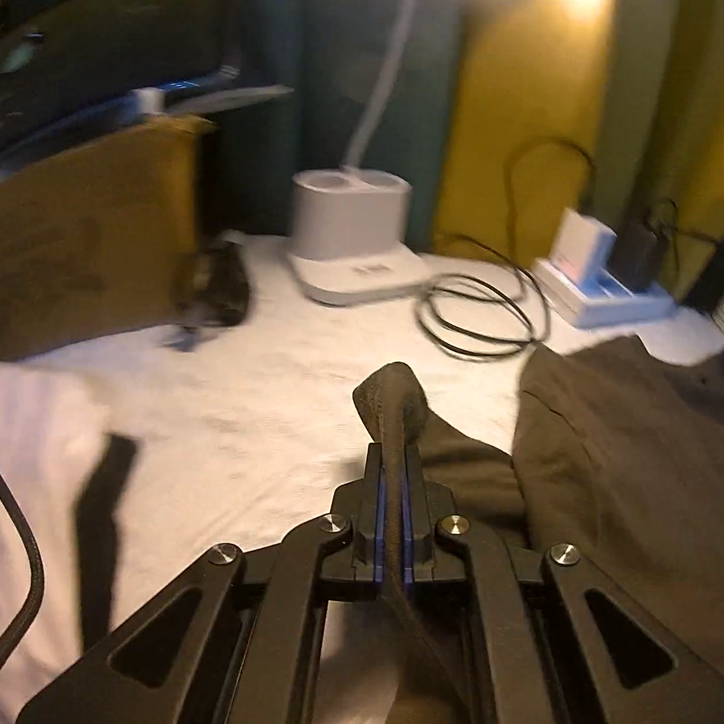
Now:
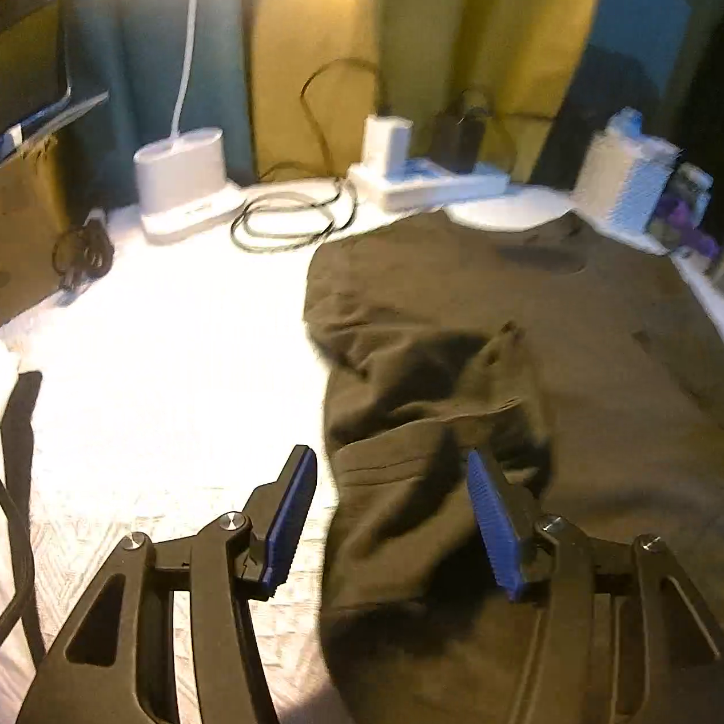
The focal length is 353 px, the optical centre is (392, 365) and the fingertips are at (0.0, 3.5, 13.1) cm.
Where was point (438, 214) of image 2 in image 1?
[634, 343]
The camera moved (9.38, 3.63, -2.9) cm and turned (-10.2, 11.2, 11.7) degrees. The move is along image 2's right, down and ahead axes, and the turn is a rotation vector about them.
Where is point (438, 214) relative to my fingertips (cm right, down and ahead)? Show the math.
In image 1: (634, 343)
Lens distortion: too large to triangulate
Depth ≈ 28.6 cm
Right of the camera ≈ 4.0 cm
Down from the camera ≈ -13.2 cm
From the fingertips = (right, down, depth) - fingertips = (4.0, -13.2, 28.6) - (0.0, 3.5, 13.1) = (4.0, -16.7, 15.5) cm
Is that point where the fingertips would close? no
